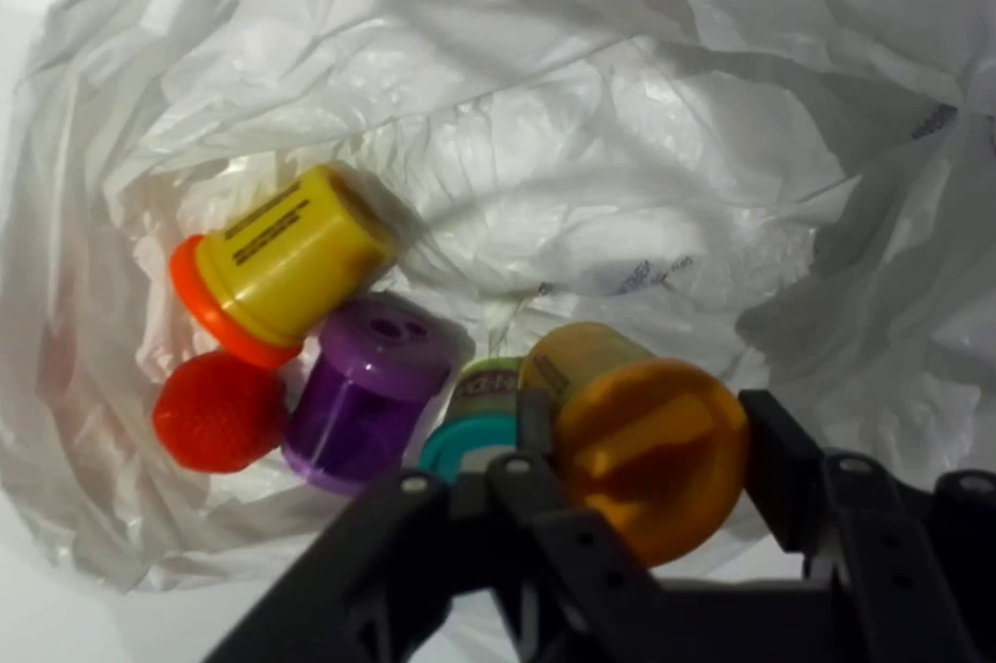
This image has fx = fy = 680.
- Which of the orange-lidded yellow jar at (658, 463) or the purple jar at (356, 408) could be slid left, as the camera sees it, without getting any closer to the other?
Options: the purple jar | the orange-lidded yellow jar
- the purple jar
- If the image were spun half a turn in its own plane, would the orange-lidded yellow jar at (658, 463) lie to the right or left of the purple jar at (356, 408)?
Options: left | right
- left
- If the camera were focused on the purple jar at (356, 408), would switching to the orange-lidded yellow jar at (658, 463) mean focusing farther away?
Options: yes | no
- no
